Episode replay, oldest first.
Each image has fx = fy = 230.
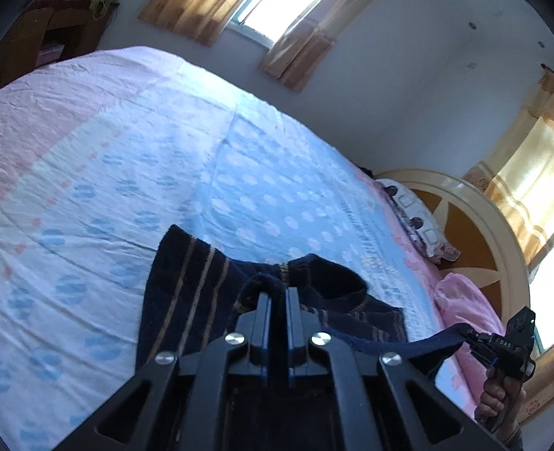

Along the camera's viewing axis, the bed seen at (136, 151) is two hundred seventy-seven millimetres out.
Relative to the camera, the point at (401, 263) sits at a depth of six hundred seventy-one millimetres.
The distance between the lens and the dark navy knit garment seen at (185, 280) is one hundred seventy-nine millimetres.
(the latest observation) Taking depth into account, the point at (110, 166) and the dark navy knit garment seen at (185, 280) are one hundred ninety-two millimetres apart.
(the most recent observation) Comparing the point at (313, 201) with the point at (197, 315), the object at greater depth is the point at (313, 201).
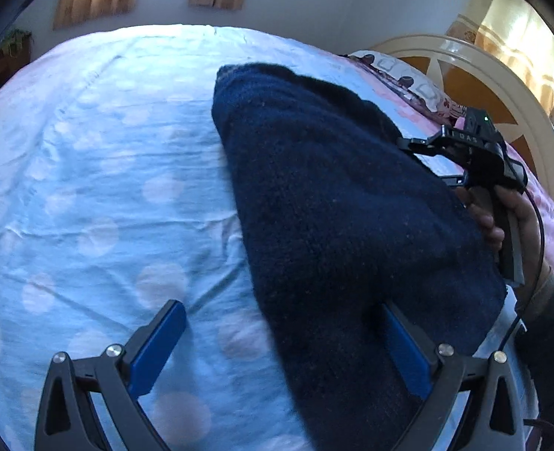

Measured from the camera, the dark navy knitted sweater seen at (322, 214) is one hundred thirteen millimetres away.
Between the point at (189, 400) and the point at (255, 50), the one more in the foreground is the point at (189, 400).
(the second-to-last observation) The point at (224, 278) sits one hundred ninety-nine millimetres from the camera.
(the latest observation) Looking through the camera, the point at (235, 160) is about one hundred thirty-seven millimetres away.
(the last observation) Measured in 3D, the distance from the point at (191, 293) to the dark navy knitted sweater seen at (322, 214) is eighty-three millimetres.
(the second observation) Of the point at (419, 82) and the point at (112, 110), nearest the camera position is the point at (112, 110).
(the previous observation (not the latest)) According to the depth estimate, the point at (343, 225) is five hundred forty-two millimetres from the camera.
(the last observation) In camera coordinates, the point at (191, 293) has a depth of one hundred eighteen millimetres.
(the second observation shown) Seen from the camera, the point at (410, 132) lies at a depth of four hundred forty millimetres.
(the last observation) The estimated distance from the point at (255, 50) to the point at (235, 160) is five hundred seventeen millimetres.
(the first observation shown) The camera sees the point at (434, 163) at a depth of one thousand four hundred nine millimetres.
